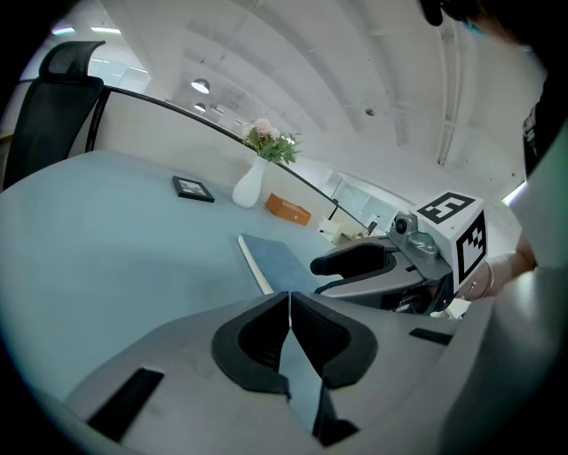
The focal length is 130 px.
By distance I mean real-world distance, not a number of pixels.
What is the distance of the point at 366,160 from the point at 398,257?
170.79 inches

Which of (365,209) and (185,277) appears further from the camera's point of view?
(365,209)

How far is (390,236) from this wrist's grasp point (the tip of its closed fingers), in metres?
0.138

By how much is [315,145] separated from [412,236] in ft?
17.561

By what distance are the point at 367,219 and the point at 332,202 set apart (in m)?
3.848

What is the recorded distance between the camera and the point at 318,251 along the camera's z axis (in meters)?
0.526

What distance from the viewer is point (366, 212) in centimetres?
435.1

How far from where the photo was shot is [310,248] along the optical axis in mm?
504

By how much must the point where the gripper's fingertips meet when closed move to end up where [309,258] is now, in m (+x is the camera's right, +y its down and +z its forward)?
(0.063, 0.046, 0.307)

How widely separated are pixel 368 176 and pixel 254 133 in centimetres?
389.1

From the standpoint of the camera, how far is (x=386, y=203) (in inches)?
157.37

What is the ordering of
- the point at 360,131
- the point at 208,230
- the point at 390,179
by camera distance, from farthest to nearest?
the point at 360,131 > the point at 390,179 > the point at 208,230

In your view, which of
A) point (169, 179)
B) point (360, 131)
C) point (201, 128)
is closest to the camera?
point (169, 179)

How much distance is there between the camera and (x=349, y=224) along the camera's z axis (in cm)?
180.5

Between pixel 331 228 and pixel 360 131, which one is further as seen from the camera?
pixel 360 131

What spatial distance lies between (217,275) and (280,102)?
5341 millimetres

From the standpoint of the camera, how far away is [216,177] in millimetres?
588

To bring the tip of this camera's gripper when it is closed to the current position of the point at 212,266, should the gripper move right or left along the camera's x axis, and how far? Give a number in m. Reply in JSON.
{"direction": "left", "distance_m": 0.124}

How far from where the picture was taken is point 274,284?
211 millimetres

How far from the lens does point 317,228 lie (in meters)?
1.057

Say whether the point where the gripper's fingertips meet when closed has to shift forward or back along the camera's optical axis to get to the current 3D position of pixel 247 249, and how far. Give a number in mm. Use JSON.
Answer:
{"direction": "forward", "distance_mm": 149}

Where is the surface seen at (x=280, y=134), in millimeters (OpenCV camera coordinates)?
(-21, -324, 418)

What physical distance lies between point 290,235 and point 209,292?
15.45 inches

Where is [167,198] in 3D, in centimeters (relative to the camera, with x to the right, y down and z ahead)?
(-29.7, -7.0, 26.5)

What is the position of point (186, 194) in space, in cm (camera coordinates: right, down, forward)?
(-27.8, -9.1, 31.8)

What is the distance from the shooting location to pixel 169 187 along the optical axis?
31.0 centimetres

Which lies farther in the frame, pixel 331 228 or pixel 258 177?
pixel 331 228
